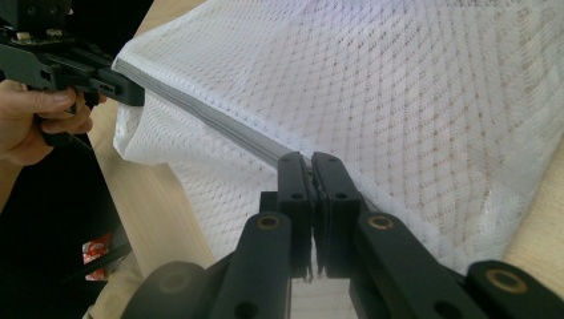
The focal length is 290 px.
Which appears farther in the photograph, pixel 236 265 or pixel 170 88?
pixel 170 88

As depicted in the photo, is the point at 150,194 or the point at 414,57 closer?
the point at 414,57

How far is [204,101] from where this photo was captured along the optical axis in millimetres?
178

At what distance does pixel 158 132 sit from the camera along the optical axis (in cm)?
20.0

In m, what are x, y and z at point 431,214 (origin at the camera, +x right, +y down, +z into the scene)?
(0.052, 0.019, 0.100)

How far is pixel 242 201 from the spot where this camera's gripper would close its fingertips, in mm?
74

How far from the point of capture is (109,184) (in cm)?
33.6

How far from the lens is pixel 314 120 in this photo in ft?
0.540

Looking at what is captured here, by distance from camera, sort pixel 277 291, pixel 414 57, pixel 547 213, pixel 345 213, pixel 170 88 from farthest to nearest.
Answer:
pixel 170 88 → pixel 414 57 → pixel 547 213 → pixel 345 213 → pixel 277 291

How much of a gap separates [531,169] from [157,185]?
0.860 feet

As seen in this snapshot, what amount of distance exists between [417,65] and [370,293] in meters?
0.120

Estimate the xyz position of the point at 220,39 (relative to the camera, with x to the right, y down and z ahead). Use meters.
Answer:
(-0.047, -0.094, 0.222)

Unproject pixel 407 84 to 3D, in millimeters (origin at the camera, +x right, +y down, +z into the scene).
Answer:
(64, -39, 146)

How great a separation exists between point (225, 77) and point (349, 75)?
0.080 meters

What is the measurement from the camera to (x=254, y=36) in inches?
8.62

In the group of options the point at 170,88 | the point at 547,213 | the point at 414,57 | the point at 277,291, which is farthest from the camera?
the point at 170,88

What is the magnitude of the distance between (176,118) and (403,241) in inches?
6.73

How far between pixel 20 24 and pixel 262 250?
0.873 feet

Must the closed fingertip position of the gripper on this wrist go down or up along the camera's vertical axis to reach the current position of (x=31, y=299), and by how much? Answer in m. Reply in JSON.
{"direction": "down", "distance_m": 0.191}

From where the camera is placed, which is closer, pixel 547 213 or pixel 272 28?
pixel 547 213

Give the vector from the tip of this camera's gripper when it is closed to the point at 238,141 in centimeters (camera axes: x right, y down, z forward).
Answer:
(-3.3, -1.9, 5.0)

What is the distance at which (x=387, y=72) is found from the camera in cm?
15.5

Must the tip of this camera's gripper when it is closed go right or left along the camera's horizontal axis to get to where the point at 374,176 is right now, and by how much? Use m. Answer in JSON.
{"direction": "right", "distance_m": 0.031}

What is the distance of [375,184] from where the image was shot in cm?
11.9

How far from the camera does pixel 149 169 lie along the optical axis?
0.286m

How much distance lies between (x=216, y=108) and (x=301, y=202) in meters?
0.113

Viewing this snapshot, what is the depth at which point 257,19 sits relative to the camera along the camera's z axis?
22.9 centimetres
